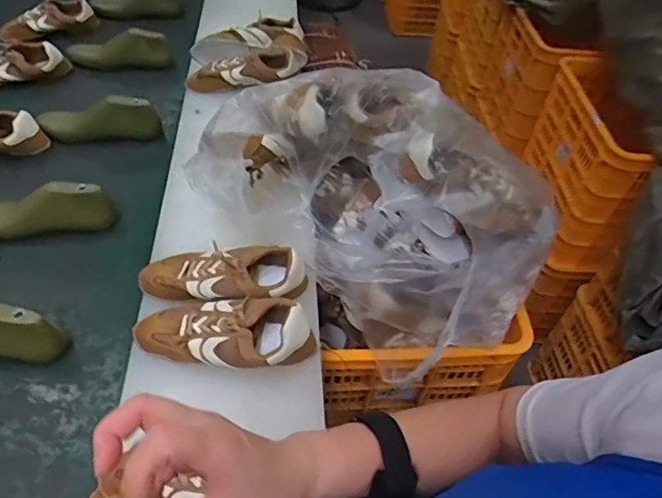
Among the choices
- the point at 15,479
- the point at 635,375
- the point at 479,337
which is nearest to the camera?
the point at 635,375

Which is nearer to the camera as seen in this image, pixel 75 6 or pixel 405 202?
pixel 405 202

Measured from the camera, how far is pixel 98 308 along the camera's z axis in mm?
763

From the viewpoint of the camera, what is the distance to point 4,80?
1.088m

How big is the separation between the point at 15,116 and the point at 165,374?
0.624m

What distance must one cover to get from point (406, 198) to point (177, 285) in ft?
1.101

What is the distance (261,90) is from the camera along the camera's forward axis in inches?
28.49

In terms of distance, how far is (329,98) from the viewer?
746mm

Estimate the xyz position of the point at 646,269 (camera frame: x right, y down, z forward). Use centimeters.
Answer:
(58.8, 3.9, 94.3)

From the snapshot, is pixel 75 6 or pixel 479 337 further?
pixel 75 6

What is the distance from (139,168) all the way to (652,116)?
106.2 centimetres

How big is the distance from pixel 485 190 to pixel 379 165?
159 millimetres

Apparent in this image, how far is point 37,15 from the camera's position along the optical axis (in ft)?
4.015

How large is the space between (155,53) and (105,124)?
297mm

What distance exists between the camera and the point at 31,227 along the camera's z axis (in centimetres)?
79.8

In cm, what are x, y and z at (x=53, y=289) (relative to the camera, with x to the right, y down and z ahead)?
(-43.9, 6.4, 79.9)

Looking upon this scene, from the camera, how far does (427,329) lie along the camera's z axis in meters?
0.848

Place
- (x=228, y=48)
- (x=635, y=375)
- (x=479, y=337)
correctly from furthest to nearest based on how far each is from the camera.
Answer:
(x=228, y=48) → (x=479, y=337) → (x=635, y=375)

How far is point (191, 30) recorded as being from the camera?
4.496ft

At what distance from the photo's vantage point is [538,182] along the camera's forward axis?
2.700 feet

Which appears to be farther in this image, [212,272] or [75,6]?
[75,6]

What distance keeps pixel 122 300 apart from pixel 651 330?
95.2 centimetres

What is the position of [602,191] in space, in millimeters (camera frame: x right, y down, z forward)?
(634, -133, 1184)
